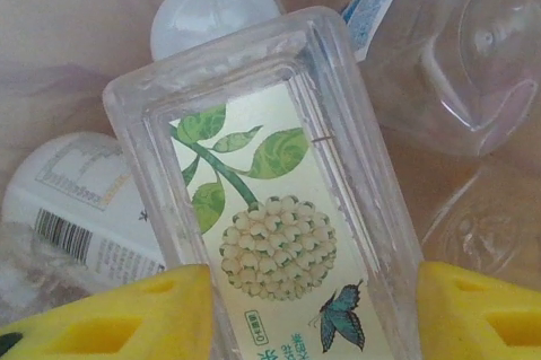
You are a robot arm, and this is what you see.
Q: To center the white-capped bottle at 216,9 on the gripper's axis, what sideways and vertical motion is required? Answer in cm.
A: 3.6 left, 3.9 up
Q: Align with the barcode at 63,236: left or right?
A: left
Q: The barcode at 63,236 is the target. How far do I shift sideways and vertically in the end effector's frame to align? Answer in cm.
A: 9.7 left, 4.3 down
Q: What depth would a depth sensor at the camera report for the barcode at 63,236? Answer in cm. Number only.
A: 17.2
